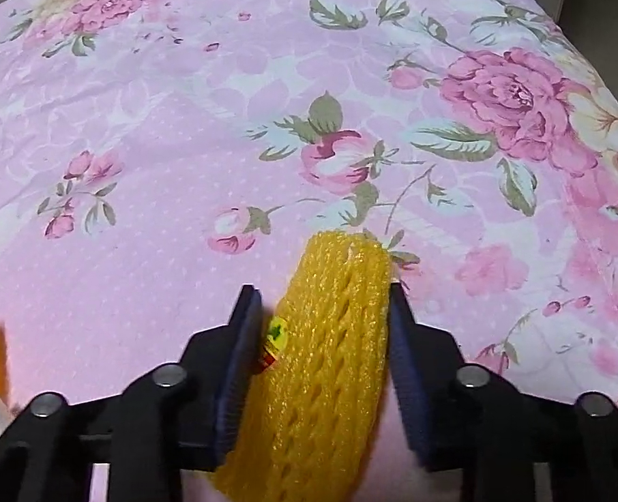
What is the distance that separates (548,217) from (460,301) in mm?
47

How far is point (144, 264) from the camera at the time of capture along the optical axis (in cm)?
14.7

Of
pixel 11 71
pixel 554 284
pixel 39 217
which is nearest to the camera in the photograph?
pixel 554 284

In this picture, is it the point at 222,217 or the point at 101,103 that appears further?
the point at 101,103

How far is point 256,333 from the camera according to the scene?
4.40 inches

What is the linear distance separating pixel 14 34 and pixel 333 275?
363 mm

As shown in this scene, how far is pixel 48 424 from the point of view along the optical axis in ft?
0.210

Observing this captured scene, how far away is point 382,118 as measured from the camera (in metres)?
0.165

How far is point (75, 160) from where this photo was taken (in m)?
0.180

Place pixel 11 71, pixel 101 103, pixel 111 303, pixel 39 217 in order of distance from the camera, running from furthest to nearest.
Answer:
pixel 11 71, pixel 101 103, pixel 39 217, pixel 111 303

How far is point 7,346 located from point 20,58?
23.9 cm

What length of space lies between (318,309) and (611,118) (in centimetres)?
16.5

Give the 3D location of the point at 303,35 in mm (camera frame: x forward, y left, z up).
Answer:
(204, 4, 115)

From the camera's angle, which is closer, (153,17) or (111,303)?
(111,303)

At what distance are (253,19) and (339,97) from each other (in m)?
0.095

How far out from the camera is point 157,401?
0.241 ft

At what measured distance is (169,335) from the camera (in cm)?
13.3

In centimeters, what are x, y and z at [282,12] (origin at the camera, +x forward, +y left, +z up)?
(22.0, 1.7, 14.0)

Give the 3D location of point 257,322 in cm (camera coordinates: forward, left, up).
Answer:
(11.5, 1.4, -2.0)

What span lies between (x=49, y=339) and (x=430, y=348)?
0.436 ft

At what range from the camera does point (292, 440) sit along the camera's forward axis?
0.096 m

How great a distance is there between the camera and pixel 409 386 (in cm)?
8.7
